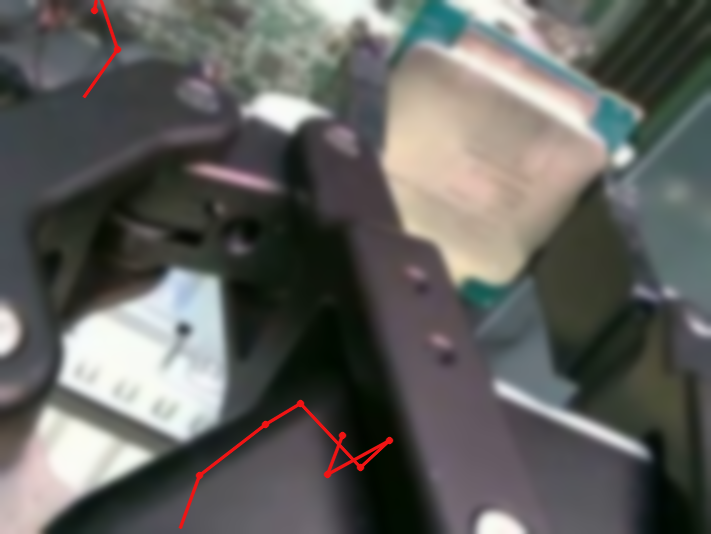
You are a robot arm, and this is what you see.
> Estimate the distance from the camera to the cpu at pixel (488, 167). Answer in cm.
14.9 cm
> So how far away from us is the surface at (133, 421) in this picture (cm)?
38.6 cm
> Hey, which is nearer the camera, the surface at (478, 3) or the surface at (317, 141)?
the surface at (317, 141)
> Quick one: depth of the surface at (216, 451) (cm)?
6.5 cm
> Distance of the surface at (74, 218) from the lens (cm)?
8.4 cm
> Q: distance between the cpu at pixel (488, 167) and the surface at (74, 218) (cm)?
8.5 cm
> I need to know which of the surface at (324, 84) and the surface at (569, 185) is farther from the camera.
the surface at (324, 84)
